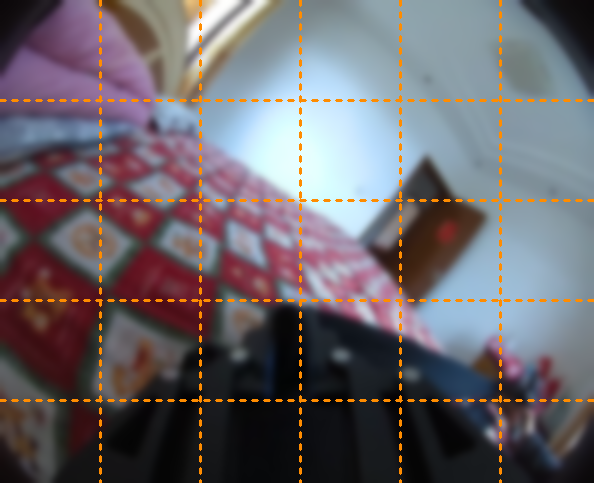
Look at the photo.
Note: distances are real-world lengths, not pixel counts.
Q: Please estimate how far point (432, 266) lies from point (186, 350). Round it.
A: 3.0 m
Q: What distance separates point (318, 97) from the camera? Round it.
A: 1.9 m
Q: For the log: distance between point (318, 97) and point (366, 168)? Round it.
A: 0.9 m
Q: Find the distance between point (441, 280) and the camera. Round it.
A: 2.3 m
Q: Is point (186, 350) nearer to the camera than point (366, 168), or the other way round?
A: point (186, 350)
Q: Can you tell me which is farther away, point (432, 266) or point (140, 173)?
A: point (432, 266)
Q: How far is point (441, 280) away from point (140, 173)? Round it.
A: 3.0 m
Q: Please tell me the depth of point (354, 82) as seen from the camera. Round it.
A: 1.8 m
